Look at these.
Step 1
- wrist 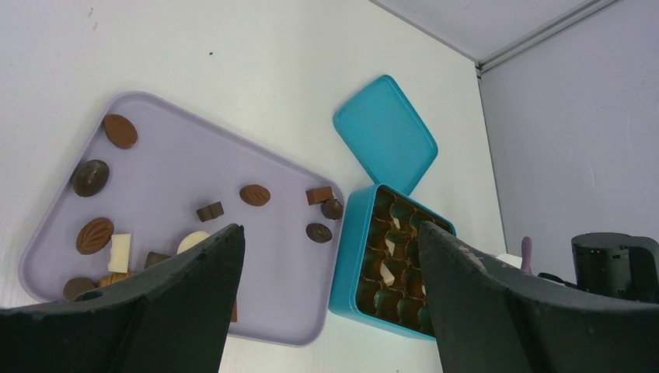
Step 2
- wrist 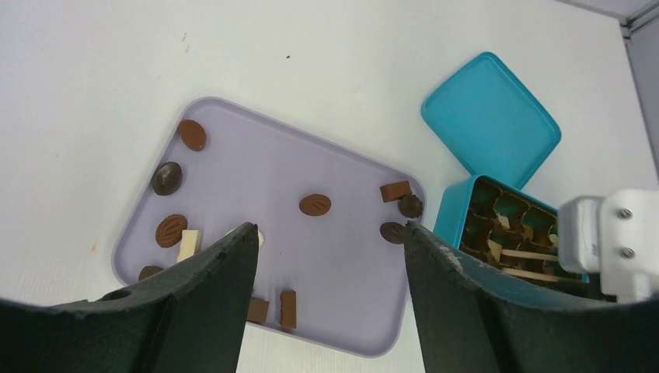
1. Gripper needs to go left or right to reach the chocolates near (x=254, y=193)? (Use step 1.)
The chocolates near (x=254, y=193) lies to the gripper's left.
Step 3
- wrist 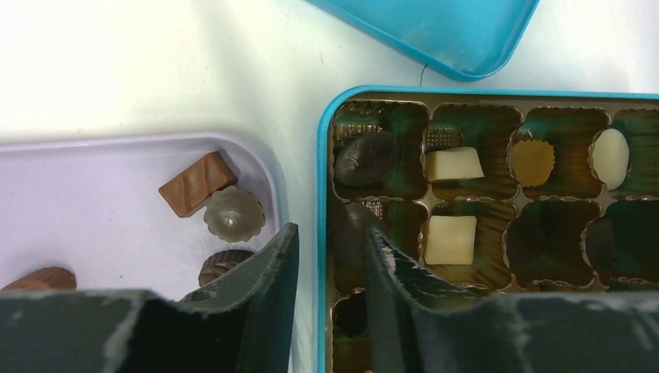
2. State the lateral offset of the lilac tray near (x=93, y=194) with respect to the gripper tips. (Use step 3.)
The TCP must translate sideways to align with the lilac tray near (x=93, y=194), by 127 millimeters to the left.
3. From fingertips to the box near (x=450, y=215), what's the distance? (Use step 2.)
The box near (x=450, y=215) sits 294 millimeters from the gripper's fingertips.
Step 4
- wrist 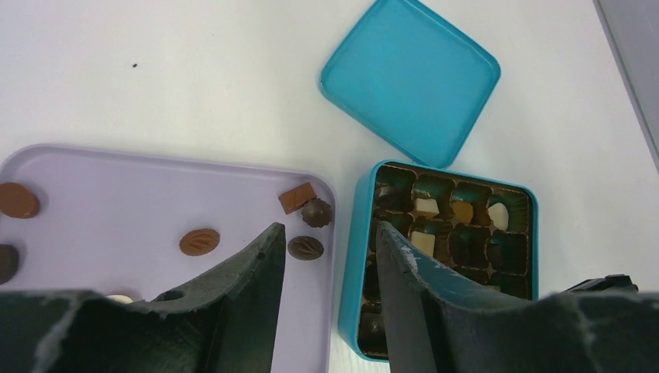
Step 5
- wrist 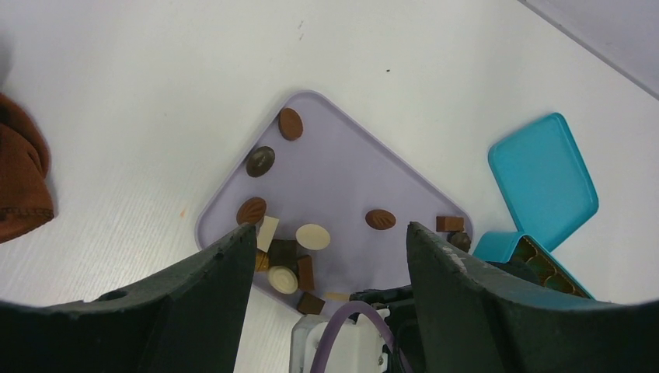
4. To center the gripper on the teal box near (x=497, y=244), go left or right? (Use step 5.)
The teal box near (x=497, y=244) lies to the gripper's right.
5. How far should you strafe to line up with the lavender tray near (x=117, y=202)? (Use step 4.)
With respect to the gripper tips, the lateral displacement of the lavender tray near (x=117, y=202) is 203 millimeters to the left.
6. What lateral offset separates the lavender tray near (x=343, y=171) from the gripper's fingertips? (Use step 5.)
The sideways correction needed to align the end effector with the lavender tray near (x=343, y=171) is 13 millimeters to the right.
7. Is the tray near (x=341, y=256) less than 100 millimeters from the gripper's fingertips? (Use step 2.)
nope
